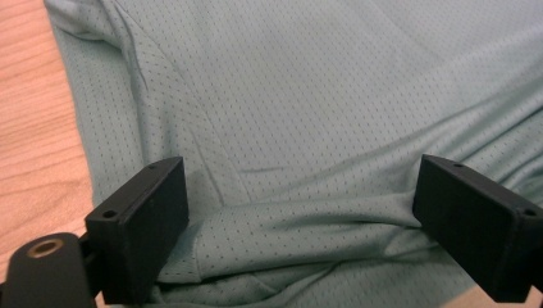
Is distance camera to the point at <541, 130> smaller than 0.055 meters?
no
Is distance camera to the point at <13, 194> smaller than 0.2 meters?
yes
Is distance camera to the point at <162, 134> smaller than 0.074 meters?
no
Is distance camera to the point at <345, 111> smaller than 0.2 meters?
yes
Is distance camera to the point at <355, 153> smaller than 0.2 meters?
yes
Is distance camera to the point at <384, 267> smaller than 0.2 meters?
yes
